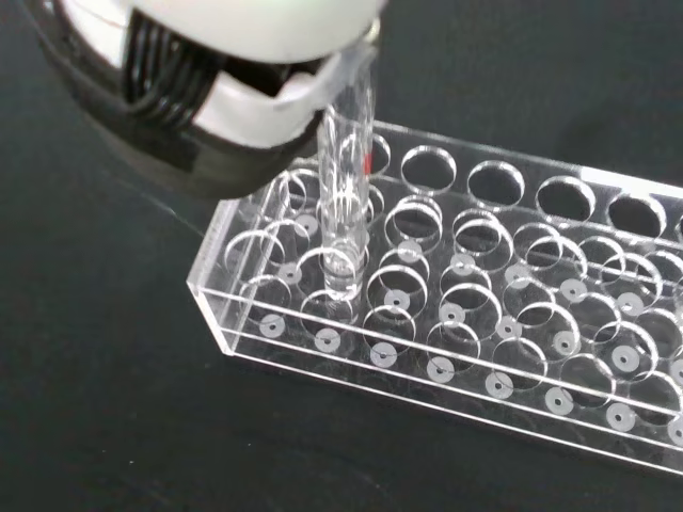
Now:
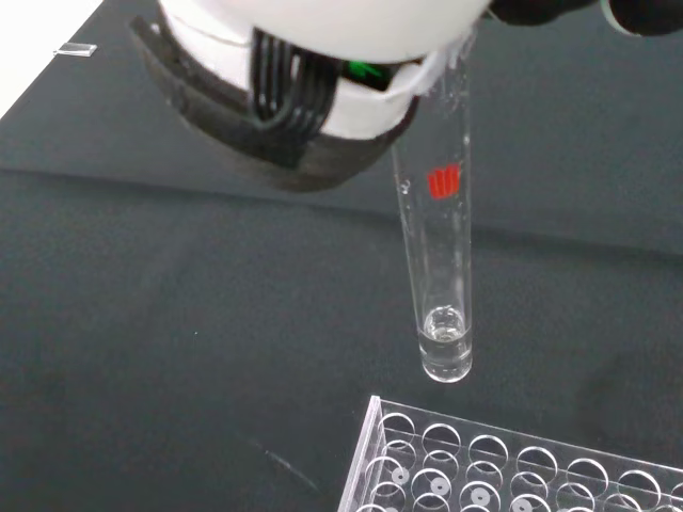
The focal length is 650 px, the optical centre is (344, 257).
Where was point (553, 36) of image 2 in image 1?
out of view
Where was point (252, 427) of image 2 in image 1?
[104, 163]
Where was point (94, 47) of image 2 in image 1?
out of view
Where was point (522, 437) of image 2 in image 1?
[477, 149]
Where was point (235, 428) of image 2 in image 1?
[79, 164]
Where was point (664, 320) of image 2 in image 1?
[652, 53]
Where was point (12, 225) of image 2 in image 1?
out of view
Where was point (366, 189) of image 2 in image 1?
out of view
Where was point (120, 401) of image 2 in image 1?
out of view
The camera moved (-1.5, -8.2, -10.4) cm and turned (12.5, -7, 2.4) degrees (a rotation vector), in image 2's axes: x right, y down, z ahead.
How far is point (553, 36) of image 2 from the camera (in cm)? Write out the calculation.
Match in image 1: out of view, so can't triangulate
Estimated depth ≈ 63.9 cm
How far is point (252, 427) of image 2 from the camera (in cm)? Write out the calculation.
Match in image 1: (104, 163)
Lens distortion: small
Corrected for the turn = (104, 163) rotated by (-12.5, 7, -2.4) degrees = (191, 315)
Disparity in y = 315 - 427 = -112 px
Pixels from centre = 315 - 257 = 58 px
Depth = (focal length · move down - pixels from centre · move ahead) / disparity = (650 · (-8.2) - 58 · (-10.4)) / (-112) = (-5330 - (-603.2)) / (-112) = -4726.8 / (-112) = 42.2 cm
